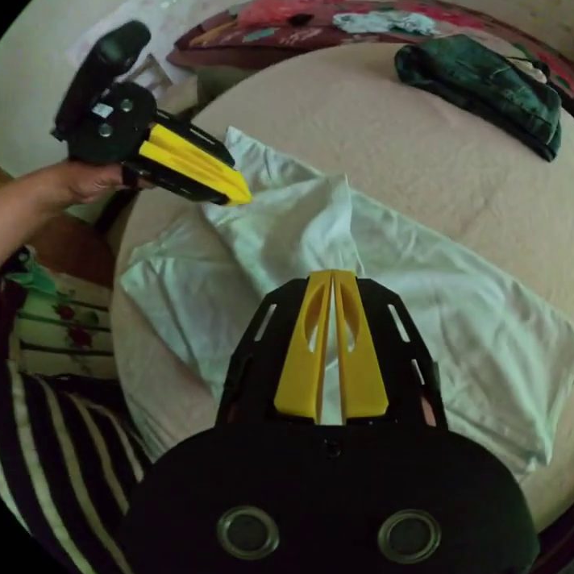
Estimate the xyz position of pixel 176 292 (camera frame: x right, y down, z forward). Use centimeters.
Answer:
(-11.7, 0.6, 22.6)

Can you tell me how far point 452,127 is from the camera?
0.596 ft

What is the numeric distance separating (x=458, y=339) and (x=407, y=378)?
0.128 metres

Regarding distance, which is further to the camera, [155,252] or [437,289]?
[155,252]

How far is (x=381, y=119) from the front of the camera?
0.693ft

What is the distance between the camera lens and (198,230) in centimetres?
24.0

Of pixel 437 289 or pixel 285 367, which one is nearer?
pixel 285 367

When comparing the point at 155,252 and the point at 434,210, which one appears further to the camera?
the point at 155,252

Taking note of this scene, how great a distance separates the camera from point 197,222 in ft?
0.800

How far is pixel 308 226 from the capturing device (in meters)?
0.199

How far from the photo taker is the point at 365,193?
0.195m

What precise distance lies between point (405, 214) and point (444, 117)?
172 millimetres

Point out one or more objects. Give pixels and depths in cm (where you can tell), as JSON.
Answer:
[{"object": "dark green garment", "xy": [485, 91]}, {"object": "shirt", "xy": [455, 316], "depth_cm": 14.8}]

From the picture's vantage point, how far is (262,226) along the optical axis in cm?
21.7

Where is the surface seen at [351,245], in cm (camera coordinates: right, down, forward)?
(5.5, -3.6, 18.7)

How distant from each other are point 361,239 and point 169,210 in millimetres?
241

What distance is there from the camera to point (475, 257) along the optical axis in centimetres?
15.1
